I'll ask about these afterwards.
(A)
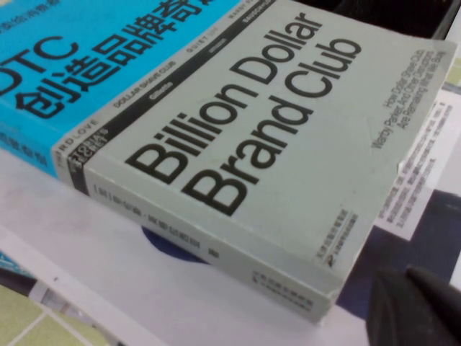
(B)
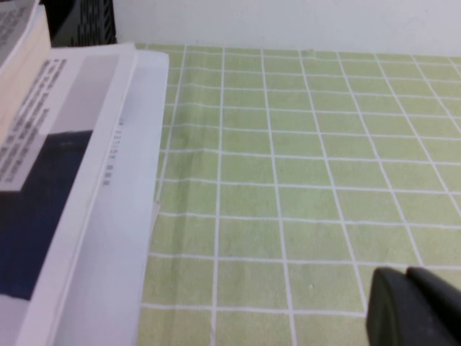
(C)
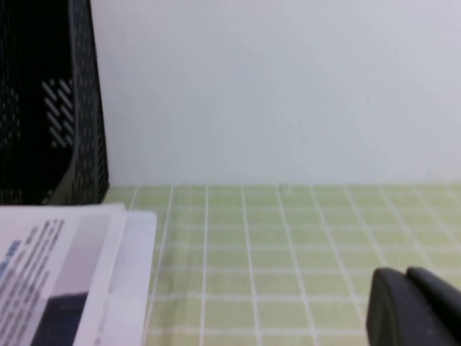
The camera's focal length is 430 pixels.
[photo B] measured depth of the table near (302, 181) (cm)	33.4
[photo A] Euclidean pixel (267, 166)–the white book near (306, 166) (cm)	1.5
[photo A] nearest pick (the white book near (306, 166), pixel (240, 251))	pixel (240, 251)
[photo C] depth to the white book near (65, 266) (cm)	22.3
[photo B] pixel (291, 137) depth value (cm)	37.3
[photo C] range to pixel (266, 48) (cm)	47.4
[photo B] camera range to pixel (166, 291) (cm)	26.0
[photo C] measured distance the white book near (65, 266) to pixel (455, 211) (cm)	43.4
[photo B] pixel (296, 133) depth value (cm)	37.8
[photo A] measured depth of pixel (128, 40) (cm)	23.3
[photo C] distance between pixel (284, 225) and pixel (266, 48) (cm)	19.3
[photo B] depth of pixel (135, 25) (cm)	49.5
